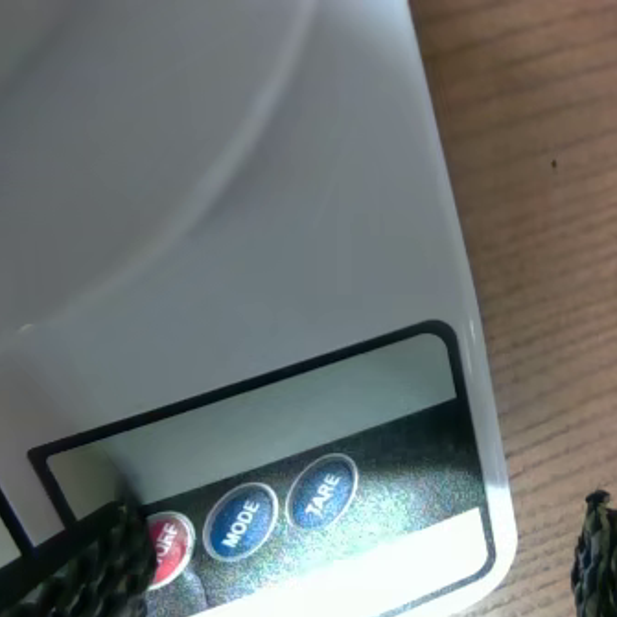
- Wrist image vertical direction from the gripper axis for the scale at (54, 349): up
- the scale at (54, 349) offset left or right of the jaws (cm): 4.3 to the left
